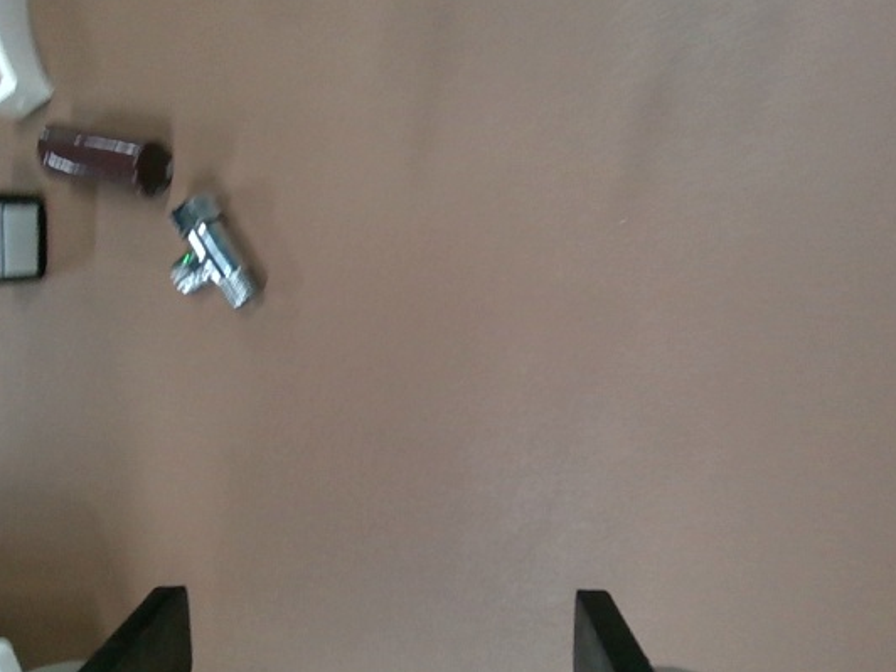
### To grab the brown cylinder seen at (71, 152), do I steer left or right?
Left.

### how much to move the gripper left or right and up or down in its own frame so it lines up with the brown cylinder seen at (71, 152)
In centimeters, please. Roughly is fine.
17cm to the left, then 16cm up.

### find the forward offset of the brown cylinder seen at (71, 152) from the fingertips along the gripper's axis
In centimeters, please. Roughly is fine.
18cm.

